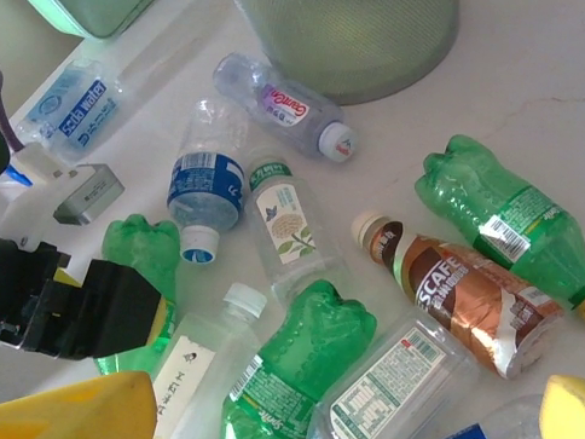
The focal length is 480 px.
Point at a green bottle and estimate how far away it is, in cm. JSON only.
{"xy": [326, 330], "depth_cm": 31.0}
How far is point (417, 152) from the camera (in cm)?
43.1
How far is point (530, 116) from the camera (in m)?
0.419
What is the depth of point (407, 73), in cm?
45.9
